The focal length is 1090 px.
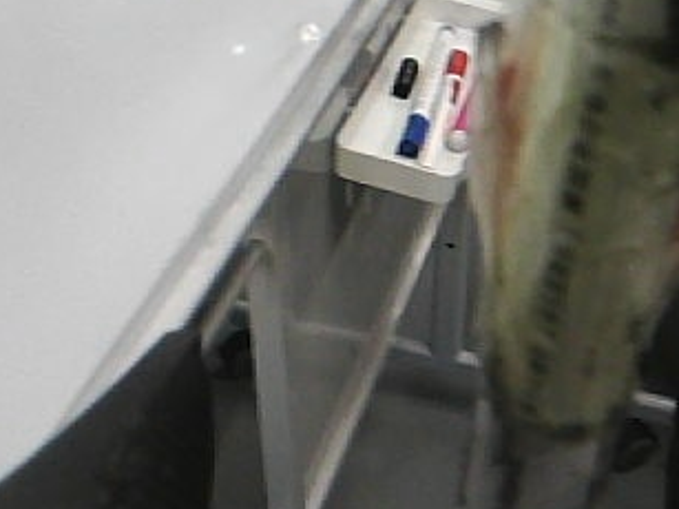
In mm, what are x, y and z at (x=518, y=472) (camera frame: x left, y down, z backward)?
(-17, 21, -108)

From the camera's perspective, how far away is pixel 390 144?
725 millimetres

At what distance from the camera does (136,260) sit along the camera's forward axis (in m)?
0.419

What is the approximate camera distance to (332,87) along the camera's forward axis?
20.82 inches

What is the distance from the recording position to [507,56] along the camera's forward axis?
0.093 m

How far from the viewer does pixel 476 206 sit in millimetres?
102

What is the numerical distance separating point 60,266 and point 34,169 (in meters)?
0.035

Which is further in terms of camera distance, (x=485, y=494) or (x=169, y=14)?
(x=169, y=14)

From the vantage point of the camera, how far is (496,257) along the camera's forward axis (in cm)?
9.9

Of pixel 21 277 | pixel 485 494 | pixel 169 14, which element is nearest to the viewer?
pixel 485 494

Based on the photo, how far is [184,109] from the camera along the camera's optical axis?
1.493 feet

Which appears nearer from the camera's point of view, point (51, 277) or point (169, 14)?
point (51, 277)

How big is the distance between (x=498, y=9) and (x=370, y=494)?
69.7 cm

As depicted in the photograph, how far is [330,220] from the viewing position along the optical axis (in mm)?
739

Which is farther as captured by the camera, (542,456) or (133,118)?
(133,118)

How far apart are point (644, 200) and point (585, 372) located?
0.061 feet

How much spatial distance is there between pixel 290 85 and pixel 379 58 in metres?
0.302

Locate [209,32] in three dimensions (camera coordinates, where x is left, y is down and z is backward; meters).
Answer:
(0.057, -0.097, -0.477)

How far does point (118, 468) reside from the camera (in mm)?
89

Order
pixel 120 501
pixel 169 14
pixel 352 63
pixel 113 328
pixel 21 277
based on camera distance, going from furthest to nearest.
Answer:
pixel 352 63, pixel 169 14, pixel 113 328, pixel 21 277, pixel 120 501

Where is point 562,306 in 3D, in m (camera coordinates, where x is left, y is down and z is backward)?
(-0.020, 0.005, -0.097)

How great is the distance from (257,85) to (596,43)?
41.9 cm

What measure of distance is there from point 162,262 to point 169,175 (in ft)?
0.117
